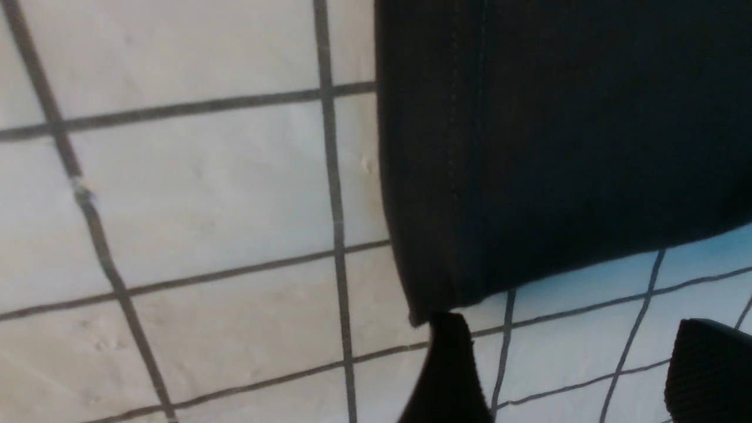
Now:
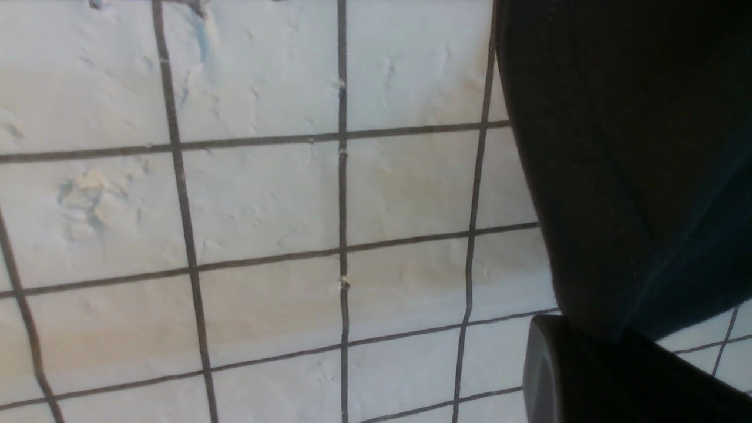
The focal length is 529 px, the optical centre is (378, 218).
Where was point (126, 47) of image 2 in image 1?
out of view
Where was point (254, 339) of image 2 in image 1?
out of view
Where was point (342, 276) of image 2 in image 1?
[70, 177]
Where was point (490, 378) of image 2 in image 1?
[400, 327]
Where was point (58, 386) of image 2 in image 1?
out of view
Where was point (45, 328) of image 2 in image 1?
out of view
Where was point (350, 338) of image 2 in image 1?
[129, 283]
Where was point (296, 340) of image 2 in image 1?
[24, 290]
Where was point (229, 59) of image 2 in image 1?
out of view
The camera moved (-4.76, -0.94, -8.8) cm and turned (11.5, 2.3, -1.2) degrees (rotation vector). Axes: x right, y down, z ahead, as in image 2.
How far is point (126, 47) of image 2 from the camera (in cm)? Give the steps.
In image 1: out of view, so can't triangulate
Estimated depth ≈ 13.5 cm
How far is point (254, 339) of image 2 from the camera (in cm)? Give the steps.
In image 1: out of view, so can't triangulate
Estimated depth ≈ 18.3 cm
